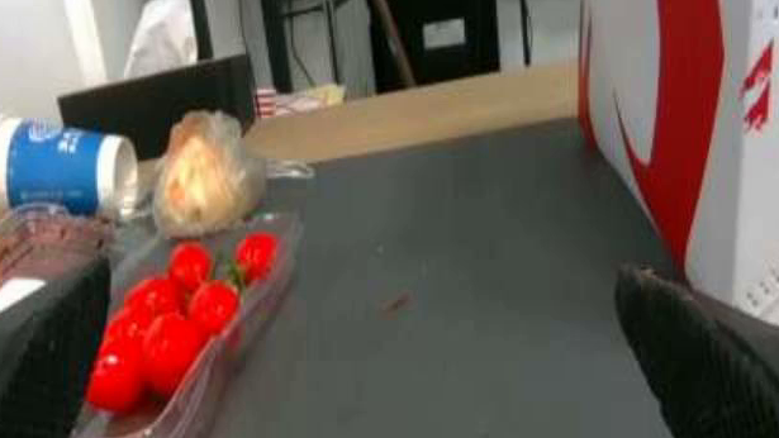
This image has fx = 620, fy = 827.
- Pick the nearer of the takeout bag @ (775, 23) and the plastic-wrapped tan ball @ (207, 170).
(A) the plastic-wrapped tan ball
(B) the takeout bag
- B
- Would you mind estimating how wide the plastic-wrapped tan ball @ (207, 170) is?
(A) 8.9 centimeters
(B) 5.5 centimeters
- A
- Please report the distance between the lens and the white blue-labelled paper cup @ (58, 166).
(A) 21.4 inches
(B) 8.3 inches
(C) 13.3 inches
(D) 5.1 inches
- A
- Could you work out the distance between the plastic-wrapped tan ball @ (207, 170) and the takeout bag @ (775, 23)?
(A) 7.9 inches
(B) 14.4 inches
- B
